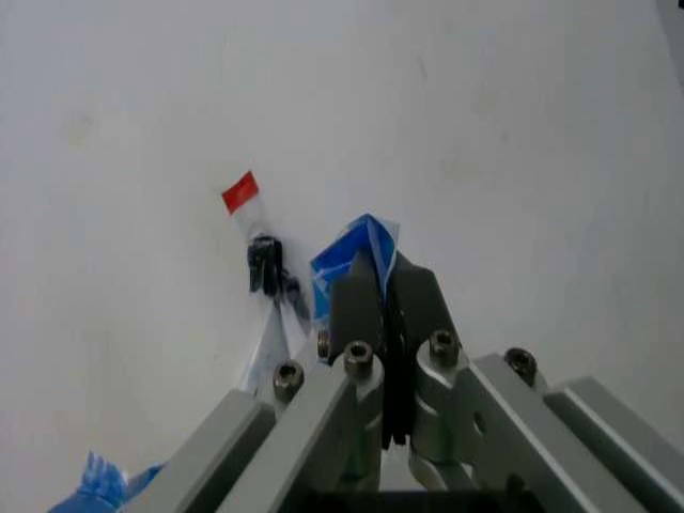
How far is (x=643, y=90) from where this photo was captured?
1.278 feet

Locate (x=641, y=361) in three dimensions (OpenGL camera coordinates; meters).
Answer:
(0.373, -0.092, -0.418)

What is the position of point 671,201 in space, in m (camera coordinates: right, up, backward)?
(0.388, 0.052, -0.396)

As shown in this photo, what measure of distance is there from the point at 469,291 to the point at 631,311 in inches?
7.49

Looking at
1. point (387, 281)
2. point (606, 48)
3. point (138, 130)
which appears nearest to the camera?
point (387, 281)

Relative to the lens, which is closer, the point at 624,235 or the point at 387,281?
the point at 387,281

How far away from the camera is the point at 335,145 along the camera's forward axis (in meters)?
0.45

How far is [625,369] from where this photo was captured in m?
0.42

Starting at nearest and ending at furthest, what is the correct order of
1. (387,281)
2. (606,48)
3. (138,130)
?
1. (387,281)
2. (606,48)
3. (138,130)

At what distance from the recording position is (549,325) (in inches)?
16.93

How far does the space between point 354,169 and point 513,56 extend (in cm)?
21.2

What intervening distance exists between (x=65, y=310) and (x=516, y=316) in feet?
2.14

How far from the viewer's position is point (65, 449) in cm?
56.3

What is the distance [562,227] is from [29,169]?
0.74 metres

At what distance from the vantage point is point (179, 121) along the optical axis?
47.1 centimetres

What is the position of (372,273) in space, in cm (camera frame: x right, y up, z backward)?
(1.3, -0.3, -12.4)

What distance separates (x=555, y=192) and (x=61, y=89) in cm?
67.4

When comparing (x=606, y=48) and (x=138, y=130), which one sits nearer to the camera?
(x=606, y=48)

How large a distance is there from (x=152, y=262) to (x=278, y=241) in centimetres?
19.8

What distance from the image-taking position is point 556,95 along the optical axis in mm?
403

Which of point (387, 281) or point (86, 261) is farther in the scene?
point (86, 261)

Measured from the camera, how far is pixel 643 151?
1.296 feet

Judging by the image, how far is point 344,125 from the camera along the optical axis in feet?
1.45
